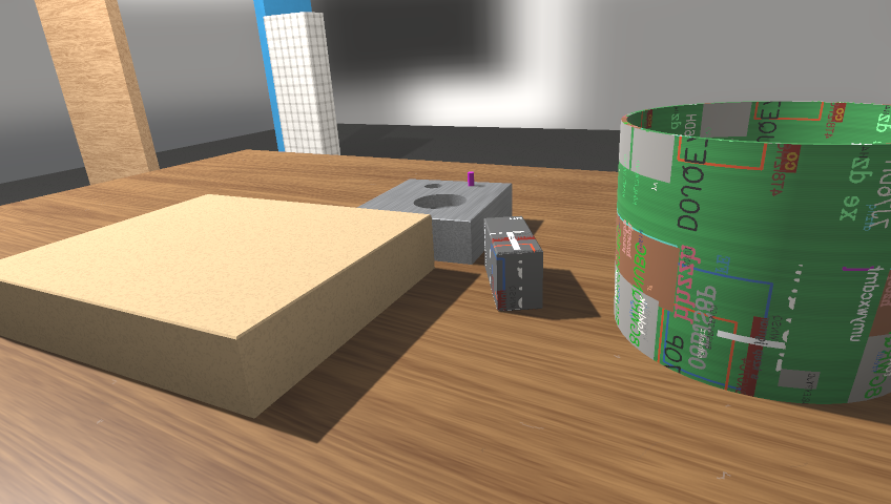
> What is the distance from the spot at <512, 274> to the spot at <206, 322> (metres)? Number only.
0.152
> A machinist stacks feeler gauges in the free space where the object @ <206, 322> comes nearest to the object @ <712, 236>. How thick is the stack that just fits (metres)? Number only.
0.118
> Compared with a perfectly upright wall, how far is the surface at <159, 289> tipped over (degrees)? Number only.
90
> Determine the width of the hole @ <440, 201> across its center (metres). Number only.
0.041
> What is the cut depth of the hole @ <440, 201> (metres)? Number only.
0.010
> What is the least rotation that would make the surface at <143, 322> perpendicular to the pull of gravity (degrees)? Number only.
90
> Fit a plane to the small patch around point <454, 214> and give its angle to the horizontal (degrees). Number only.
1
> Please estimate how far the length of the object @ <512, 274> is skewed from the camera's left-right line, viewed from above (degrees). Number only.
88
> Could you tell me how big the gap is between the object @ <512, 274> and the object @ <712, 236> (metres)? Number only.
0.037
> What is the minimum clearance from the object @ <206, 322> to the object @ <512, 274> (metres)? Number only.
0.034
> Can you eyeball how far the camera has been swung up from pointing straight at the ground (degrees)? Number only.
69
